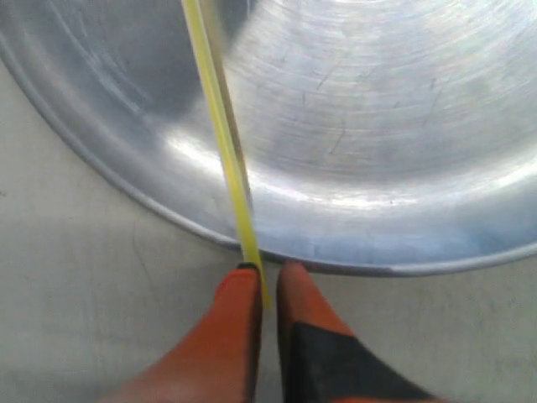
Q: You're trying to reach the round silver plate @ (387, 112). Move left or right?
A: Horizontally, the round silver plate @ (387, 112) is offset from the gripper to the right.
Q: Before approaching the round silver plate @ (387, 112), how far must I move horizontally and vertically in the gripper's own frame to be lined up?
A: To line the gripper up with the round silver plate @ (387, 112) in its own frame, it should move 3.6 cm right and 4.7 cm up.
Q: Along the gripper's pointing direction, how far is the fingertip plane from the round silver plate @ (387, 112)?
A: The along-axis distance from the fingertips to the round silver plate @ (387, 112) works out to 2.7 cm.
